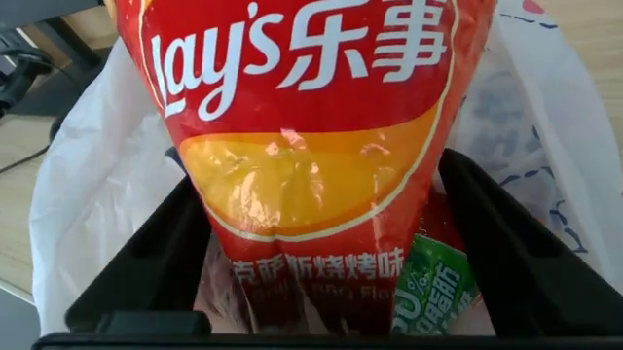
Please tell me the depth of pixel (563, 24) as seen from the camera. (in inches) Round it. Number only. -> 9
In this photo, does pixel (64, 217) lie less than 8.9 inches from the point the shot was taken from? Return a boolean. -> True
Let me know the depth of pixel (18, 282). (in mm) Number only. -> 226
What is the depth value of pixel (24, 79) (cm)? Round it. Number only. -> 56
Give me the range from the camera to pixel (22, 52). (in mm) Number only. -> 579
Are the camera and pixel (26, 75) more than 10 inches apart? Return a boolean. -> True
